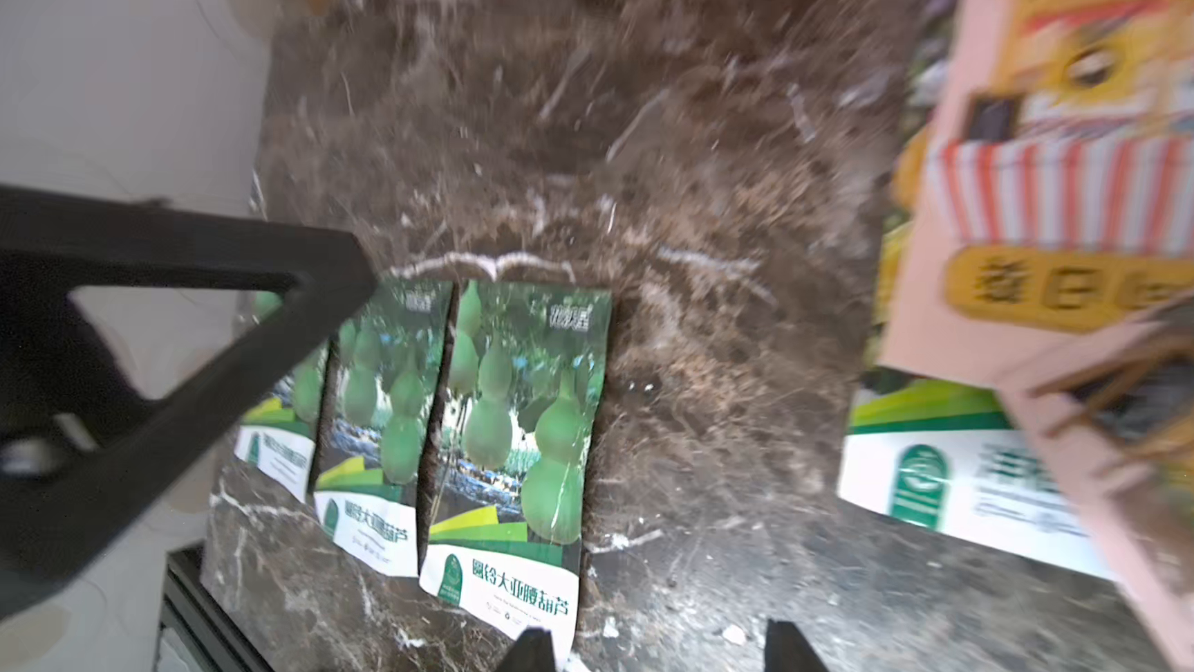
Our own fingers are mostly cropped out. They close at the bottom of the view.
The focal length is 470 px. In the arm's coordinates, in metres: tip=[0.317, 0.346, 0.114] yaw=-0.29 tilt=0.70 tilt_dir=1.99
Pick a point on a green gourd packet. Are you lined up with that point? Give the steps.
Green gourd packet: pixel (510, 446)
Where the gripper would land if lowered straight down: (784, 533)
Error right in the image ≈ -0.143 m
Error up in the image ≈ 0.026 m
Image right, in the arm's axes = (cos(yaw), sin(yaw)) = (cos(-0.29), sin(-0.29)) = (0.958, -0.286)
Image up, in the arm's axes = (-sin(yaw), cos(yaw)) = (0.286, 0.958)
Move = error right * image right + error up * image up = -0.143 * (0.958, -0.286) + 0.026 * (0.286, 0.958) = (-0.130, 0.066) m
New position = tip + move = (0.317, 0.346) + (-0.130, 0.066) = (0.187, 0.412) m
Distance to move = sqrt((-0.130)^2 + 0.066^2) = 0.146 m
Lined up (within 0.02 m)? 0.146 >= 0.02, so no
